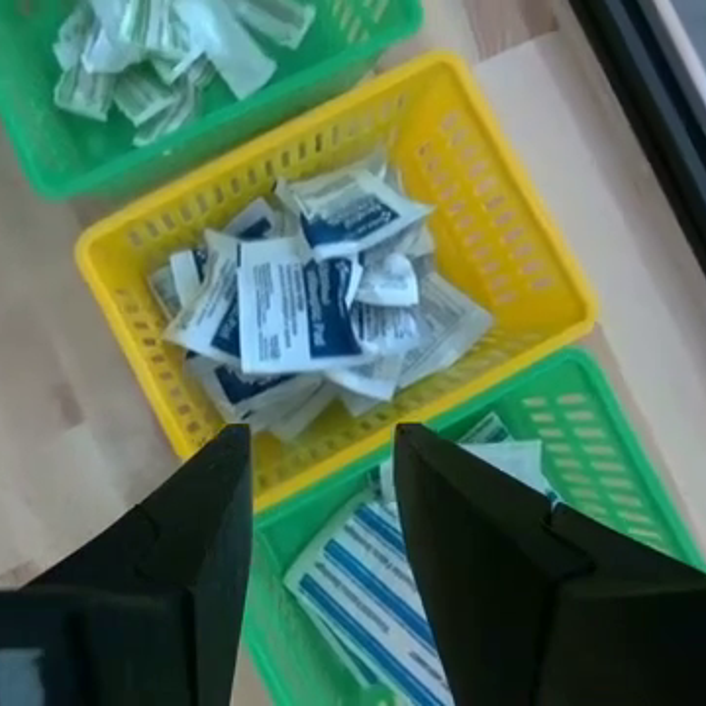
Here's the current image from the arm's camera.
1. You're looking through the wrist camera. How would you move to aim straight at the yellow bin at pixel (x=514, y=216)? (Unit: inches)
Approximately 3.0 in right and 0.8 in up.
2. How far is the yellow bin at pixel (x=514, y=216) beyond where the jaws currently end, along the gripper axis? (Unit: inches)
5.5 in along the approach axis.
